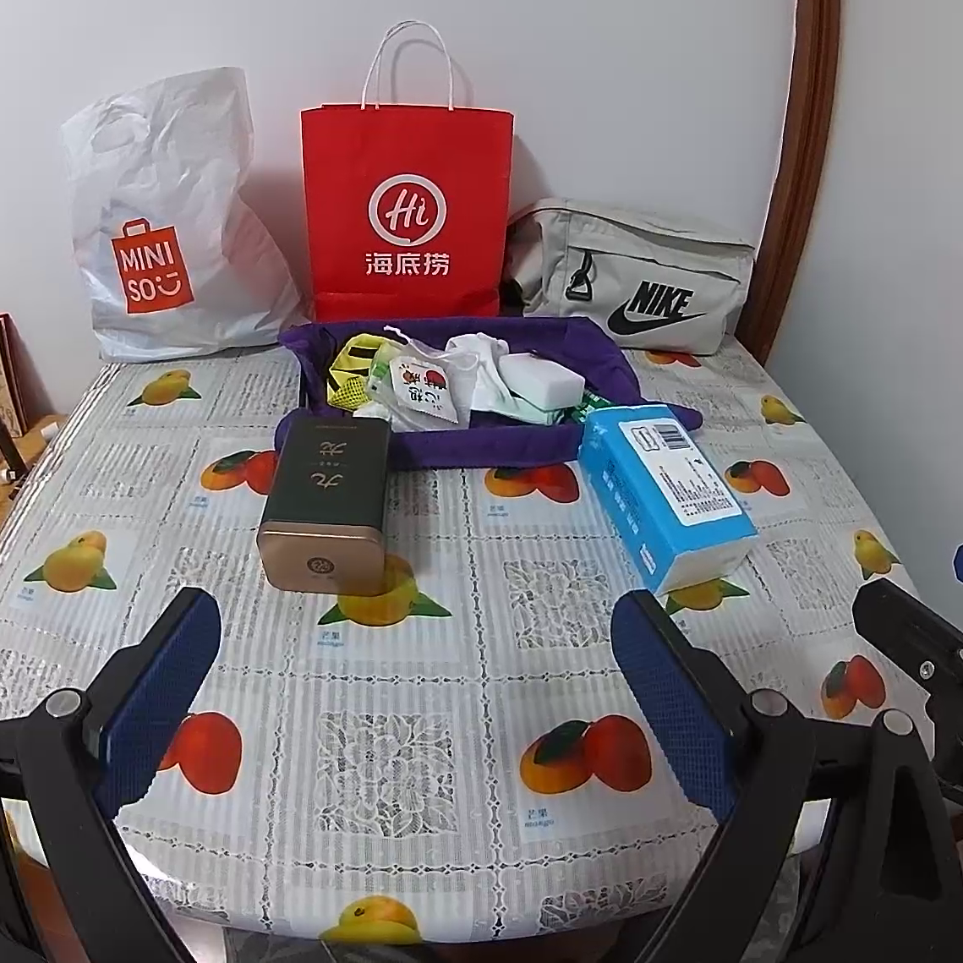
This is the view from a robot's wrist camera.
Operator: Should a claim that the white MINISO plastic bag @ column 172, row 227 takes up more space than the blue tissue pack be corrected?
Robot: no
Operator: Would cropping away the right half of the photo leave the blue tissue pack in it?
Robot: no
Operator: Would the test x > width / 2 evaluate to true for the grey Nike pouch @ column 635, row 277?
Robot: yes
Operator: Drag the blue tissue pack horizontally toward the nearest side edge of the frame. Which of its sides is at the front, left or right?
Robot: right
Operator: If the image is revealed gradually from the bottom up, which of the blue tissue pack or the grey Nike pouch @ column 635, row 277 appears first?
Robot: the blue tissue pack
